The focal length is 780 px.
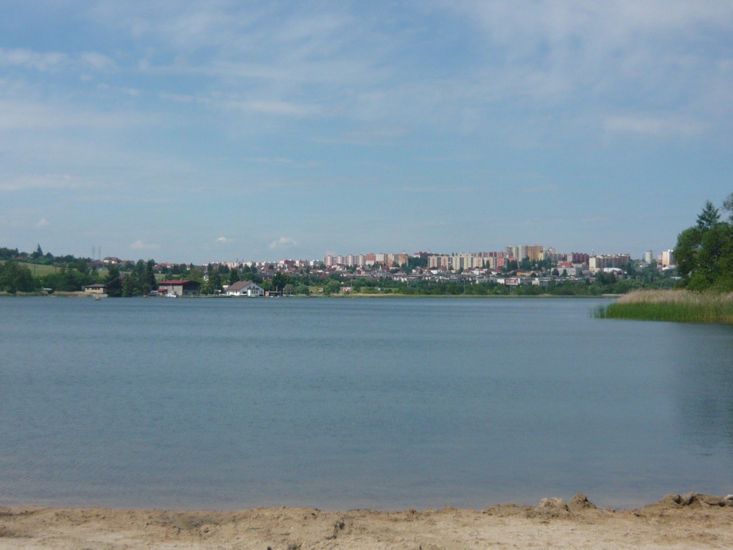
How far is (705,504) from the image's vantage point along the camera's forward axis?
1007cm

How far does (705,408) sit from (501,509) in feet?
41.1

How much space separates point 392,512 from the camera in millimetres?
9420

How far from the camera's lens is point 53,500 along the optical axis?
10.1m

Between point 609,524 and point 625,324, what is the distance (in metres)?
56.4

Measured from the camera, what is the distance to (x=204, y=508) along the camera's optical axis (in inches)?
389

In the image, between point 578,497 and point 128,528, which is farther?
point 578,497

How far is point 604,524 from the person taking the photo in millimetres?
8856

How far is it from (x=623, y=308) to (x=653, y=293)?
2602mm

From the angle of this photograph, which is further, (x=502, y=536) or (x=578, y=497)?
(x=578, y=497)

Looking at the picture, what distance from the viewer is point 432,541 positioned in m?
7.87

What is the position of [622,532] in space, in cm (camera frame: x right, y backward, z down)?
(263, -848, 268)

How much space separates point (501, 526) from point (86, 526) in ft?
14.7

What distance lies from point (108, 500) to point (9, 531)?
8.15 feet

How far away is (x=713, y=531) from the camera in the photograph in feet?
28.2

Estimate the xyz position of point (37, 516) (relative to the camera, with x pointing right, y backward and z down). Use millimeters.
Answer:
(-3744, -8481, 2747)

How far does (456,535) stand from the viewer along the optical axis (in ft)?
26.8

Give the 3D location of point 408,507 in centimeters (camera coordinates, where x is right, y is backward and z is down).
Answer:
(51, -1023, 301)

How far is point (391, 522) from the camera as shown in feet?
28.5

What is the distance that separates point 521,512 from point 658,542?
1700 mm
